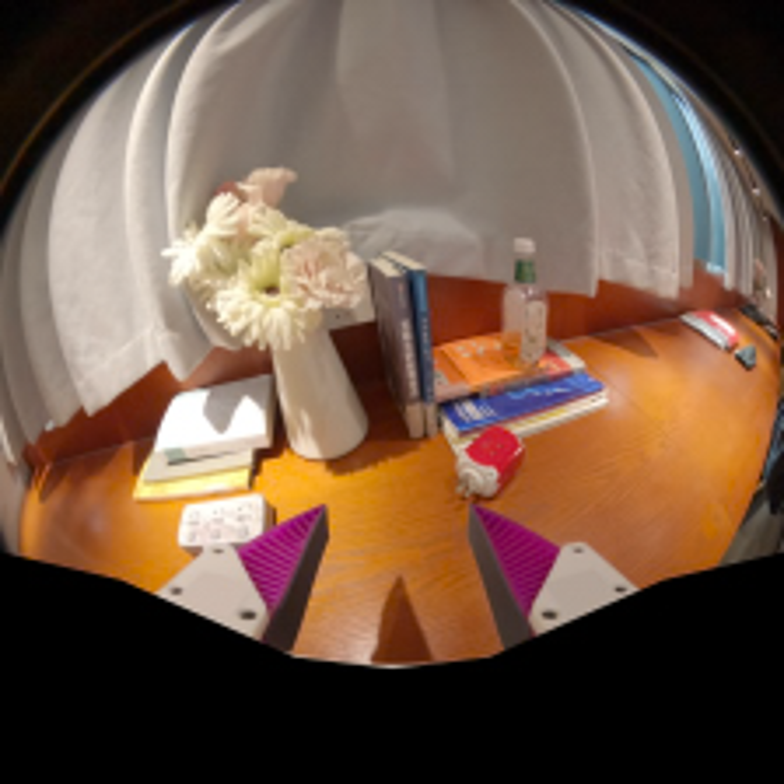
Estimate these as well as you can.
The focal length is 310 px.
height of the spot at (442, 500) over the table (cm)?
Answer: 0.0 centimetres
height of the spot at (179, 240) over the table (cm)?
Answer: 34.7 centimetres
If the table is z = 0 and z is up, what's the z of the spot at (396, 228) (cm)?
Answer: 27.4 centimetres
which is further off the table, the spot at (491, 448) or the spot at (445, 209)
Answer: the spot at (445, 209)
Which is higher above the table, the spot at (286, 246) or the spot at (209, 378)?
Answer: the spot at (286, 246)
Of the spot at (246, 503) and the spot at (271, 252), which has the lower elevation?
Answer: the spot at (246, 503)
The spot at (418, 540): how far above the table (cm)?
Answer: 0.0 centimetres
